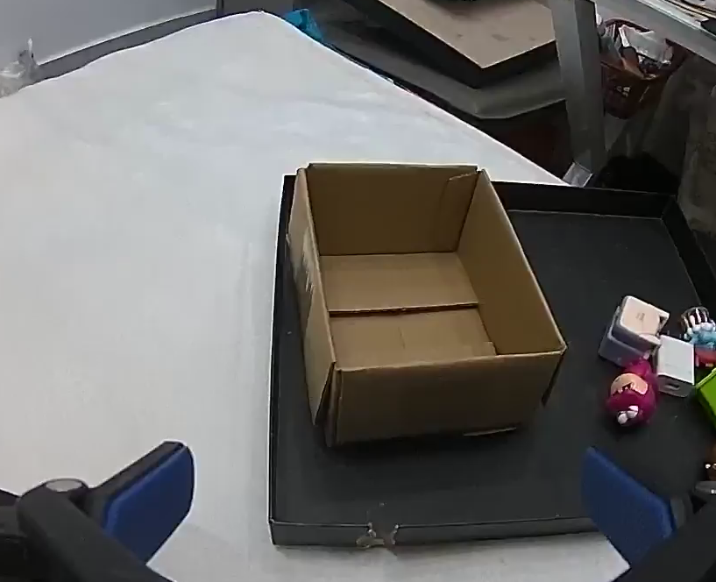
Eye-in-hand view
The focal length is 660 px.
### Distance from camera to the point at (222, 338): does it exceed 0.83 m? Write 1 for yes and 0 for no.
0

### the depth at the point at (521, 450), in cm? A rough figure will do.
It's roughly 44 cm from the lens.

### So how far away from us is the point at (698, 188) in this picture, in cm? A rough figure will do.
The depth is 84 cm.

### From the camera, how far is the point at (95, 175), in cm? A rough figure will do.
61 cm from the camera.

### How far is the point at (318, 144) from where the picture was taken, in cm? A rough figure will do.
Its depth is about 67 cm.

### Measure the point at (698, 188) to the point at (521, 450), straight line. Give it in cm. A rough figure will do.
Roughly 61 cm.

